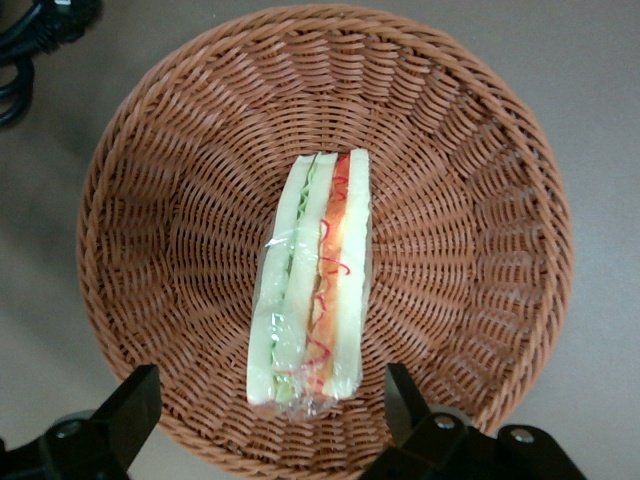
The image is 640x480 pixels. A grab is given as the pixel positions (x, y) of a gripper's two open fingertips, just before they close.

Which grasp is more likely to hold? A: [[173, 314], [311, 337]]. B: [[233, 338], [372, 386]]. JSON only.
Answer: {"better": "B", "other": "finger_hits_object"}

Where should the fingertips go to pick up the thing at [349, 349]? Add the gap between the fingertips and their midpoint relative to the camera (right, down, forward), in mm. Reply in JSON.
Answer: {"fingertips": [[230, 315], [387, 353]], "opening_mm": 78, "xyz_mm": [-7, 43, 186]}

